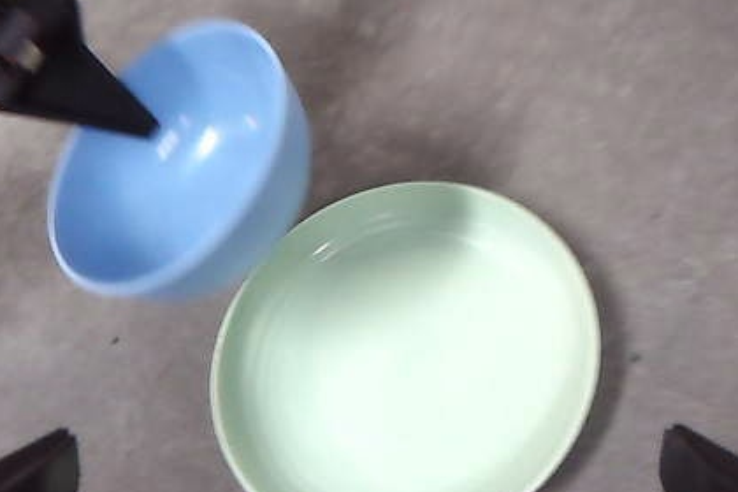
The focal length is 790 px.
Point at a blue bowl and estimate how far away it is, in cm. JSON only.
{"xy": [180, 160], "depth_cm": 42.0}
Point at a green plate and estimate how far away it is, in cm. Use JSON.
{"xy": [406, 366], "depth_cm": 41.5}
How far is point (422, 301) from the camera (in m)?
0.432
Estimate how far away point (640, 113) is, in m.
0.458
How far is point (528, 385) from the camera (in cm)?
39.5
